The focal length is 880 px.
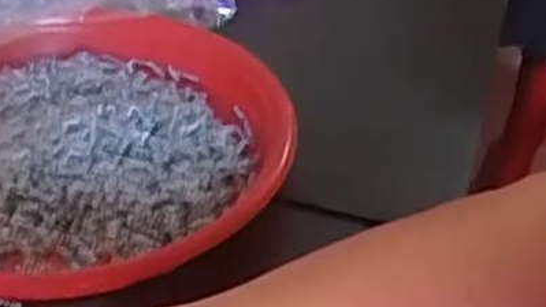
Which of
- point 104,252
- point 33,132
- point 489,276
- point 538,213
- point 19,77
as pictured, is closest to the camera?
point 489,276

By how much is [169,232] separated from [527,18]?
811 millimetres

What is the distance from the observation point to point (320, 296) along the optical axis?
304mm

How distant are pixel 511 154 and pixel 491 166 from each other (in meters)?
0.033

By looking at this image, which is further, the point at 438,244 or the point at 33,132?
the point at 33,132

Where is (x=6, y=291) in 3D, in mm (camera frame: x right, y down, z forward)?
(-114, 59, 376)

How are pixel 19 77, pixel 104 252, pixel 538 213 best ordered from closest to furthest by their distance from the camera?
pixel 538 213, pixel 104 252, pixel 19 77

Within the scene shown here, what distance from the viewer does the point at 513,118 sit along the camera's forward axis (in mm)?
1198

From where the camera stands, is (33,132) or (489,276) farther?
(33,132)

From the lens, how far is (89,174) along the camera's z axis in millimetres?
437

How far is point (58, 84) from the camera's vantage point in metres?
0.516

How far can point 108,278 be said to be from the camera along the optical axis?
38.8 centimetres

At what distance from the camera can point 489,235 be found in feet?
1.136

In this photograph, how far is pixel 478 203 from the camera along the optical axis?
0.375 meters

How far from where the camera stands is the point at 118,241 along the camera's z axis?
0.419 meters

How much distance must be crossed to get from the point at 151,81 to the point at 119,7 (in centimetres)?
5.6

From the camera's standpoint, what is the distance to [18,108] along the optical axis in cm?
49.5

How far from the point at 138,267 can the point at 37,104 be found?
0.152 m

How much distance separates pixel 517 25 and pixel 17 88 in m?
0.776

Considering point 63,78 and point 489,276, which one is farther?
point 63,78

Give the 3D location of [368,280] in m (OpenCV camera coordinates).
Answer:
(0.035, 0.046, 0.320)

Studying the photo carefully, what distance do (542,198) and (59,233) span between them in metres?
0.223

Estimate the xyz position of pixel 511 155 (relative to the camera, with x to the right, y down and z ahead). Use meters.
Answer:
(0.324, 0.003, 1.201)
